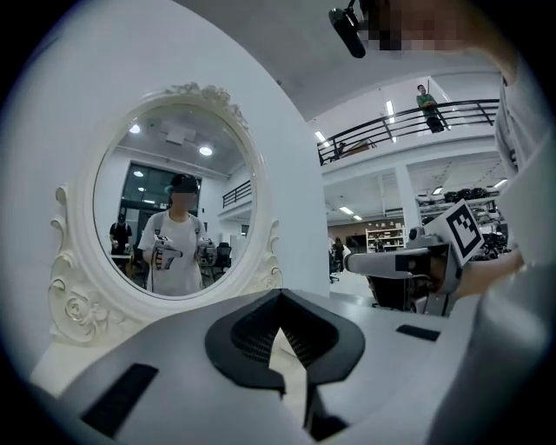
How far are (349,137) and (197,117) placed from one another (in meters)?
3.568

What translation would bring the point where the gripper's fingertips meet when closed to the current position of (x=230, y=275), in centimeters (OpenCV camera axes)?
(-14.0, 9.7, 24.0)

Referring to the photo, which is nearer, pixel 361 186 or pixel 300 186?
pixel 300 186

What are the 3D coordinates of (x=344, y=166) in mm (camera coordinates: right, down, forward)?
(1474, -1245, 2526)

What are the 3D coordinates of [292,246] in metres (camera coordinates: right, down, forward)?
(0.071, 0.102, 0.577)

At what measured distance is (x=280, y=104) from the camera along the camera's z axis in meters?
0.678

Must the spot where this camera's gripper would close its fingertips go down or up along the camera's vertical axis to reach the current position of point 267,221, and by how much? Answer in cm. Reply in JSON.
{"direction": "up", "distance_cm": 6.2}

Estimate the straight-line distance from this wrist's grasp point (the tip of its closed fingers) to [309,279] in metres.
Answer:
0.636

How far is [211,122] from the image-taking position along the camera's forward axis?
1.179 feet

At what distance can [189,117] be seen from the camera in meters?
0.303

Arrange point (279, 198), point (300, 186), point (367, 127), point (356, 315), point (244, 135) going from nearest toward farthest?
1. point (356, 315)
2. point (244, 135)
3. point (279, 198)
4. point (300, 186)
5. point (367, 127)

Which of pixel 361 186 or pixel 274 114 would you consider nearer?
pixel 274 114

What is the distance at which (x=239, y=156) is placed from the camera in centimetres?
44.4

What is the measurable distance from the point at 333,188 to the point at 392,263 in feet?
11.209

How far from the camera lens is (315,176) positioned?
2.984 feet

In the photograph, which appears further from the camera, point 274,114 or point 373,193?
point 373,193

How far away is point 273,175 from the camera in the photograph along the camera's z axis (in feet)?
1.740

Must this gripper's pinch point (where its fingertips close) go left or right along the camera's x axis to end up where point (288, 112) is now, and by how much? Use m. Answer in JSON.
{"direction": "right", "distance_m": 0.078}

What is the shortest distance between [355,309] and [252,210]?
1.410 feet

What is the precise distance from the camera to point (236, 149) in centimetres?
43.6

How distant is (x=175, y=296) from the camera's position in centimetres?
24.3

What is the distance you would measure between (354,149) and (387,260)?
3.463m

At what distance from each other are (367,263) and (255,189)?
1.361 ft

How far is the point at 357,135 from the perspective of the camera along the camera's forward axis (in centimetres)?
252.6

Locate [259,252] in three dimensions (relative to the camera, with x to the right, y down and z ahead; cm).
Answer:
(-5.4, 9.1, 40.5)

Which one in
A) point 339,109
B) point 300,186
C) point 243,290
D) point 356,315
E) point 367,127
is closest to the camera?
point 356,315

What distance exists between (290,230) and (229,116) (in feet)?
1.694
